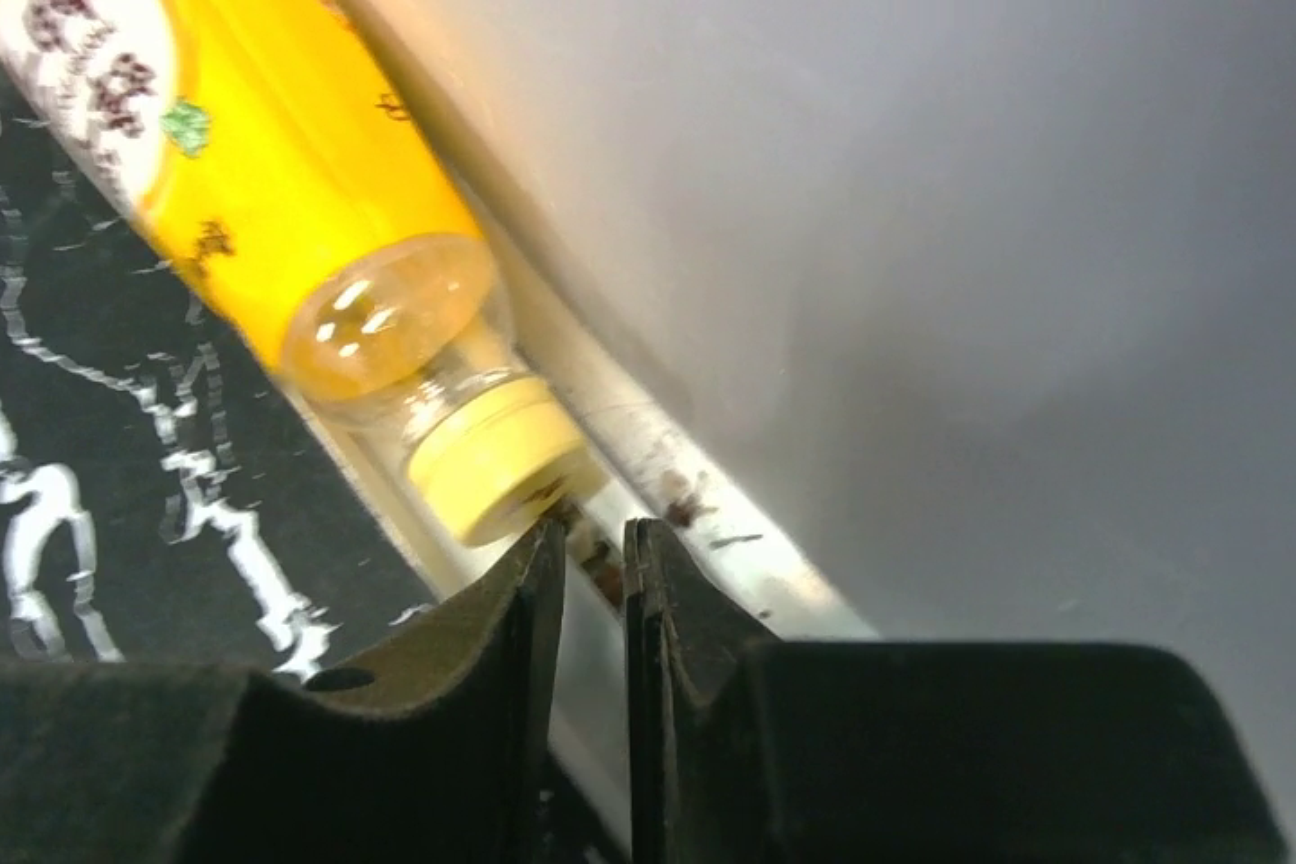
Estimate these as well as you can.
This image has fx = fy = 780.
Query: If the yellow cap located at (497, 459) were nudged slightly to the left from the camera's view, would the yellow cap located at (497, 459) and the yellow bottle located at (222, 108) end up further apart or closer together?
a: further apart
b: closer together
Result: b
Query: Going by the picture, should the yellow bottle located at (222, 108) be shifted right or left to make it less off-centre?
a: left
b: right
Result: b
Query: If you swept your eyes down from the top edge of the picture, which of the yellow cap located at (497, 459) or the yellow bottle located at (222, 108) would you come to first?
a: the yellow bottle
b: the yellow cap
Result: a
